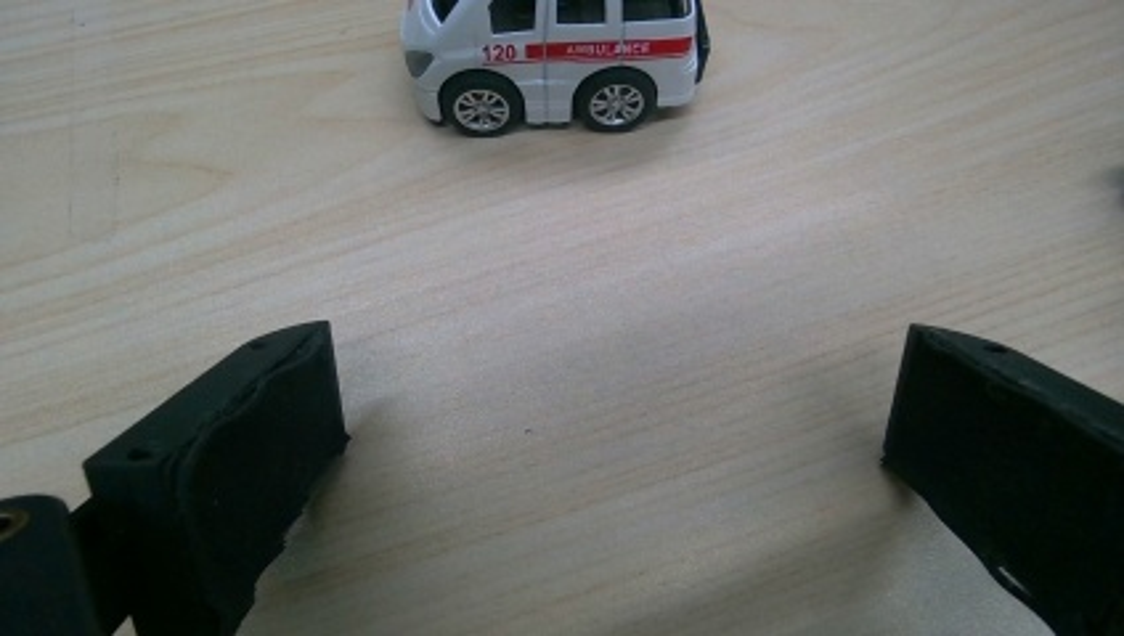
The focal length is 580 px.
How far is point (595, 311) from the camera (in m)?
0.108
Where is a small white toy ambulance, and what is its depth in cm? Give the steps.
Location: (512, 59)
Edge pixels: (409, 68), (701, 68)
Size in the image = 701 - 409 = 292 px
Actual size ≈ 5.9 cm
Distance = focal length * actual size / size in the image = 580 * 5.9 / 292 = 11.7 cm
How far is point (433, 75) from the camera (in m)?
0.114
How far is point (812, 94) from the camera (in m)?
0.133
